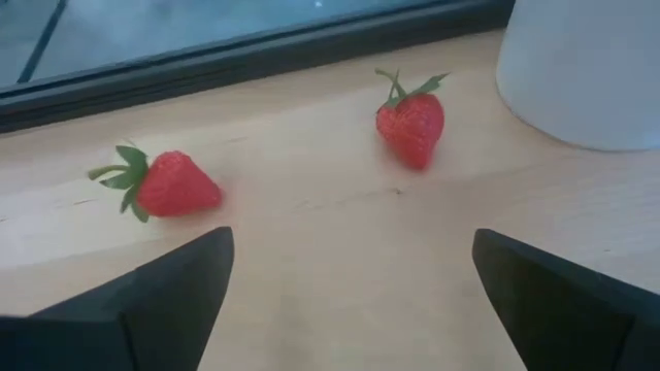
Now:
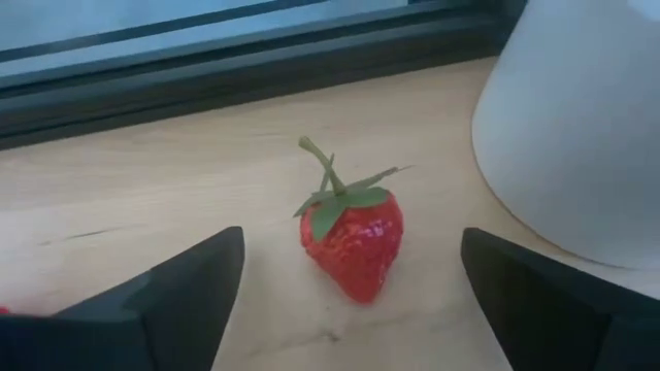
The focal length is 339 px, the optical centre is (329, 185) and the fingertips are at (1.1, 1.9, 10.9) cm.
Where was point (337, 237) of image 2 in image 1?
[402, 113]
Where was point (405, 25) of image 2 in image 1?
[428, 8]
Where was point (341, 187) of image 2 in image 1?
[404, 94]
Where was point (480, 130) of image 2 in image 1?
[502, 69]
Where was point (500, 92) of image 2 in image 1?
[516, 39]
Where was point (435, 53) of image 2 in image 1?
[459, 23]
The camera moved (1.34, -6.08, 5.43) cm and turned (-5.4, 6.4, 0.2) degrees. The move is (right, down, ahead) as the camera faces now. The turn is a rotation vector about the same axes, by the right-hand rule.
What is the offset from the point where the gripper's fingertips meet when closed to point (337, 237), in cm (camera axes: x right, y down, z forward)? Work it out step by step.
Same point in image 1: (402, 113)
Lens distortion: small
With the camera's turn undone = (402, 113) rotated by (5.4, -6.4, -0.2) degrees = (364, 80)
Parallax in y = 80 - 237 = -157 px
Pixels from centre = 80 - 185 = -105 px
Depth = (focal length * move down - pixels from centre * move ahead) / parallax = (339 * (-6.08) - (-105) * 5.43) / (-157) = (-2061.12 - (-570.15)) / (-157) = -1490.97 / (-157) = 9.5 cm
Right of the camera = (x - centre x) * depth / focal length = (337 - 329) * 9.5 / 339 = 0.2 cm
Down from the camera = (y - centre y) * depth / focal length = (237 - 185) * 9.5 / 339 = 1.5 cm
From the fingertips = (right, down, depth) - fingertips = (0.2, 1.5, 9.5) - (1.1, 1.9, 10.9) = (-0.9, -0.4, -1.4) cm
Is that point where the fingertips would close? yes
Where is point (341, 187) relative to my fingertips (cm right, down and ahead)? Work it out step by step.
Same point in image 1: (404, 94)
Lens distortion: small
With the camera's turn undone = (404, 94) rotated by (5.4, -6.4, -0.2) degrees = (366, 61)
Parallax in y = 61 - 187 = -126 px
Pixels from centre = 61 - 185 = -124 px
Depth = (focal length * move down - pixels from centre * move ahead) / parallax = (339 * (-6.08) - (-124) * 5.43) / (-126) = (-2061.12 - (-673.32)) / (-126) = -1387.8 / (-126) = 11.0 cm
Right of the camera = (x - centre x) * depth / focal length = (341 - 329) * 11.0 / 339 = 0.4 cm
Down from the camera = (y - centre y) * depth / focal length = (187 - 185) * 11.0 / 339 = 0.1 cm
From the fingertips = (right, down, depth) - fingertips = (0.4, 0.1, 11.0) - (1.1, 1.9, 10.9) = (-0.7, -1.8, 0.1) cm
Is that point where the fingertips would close? maybe
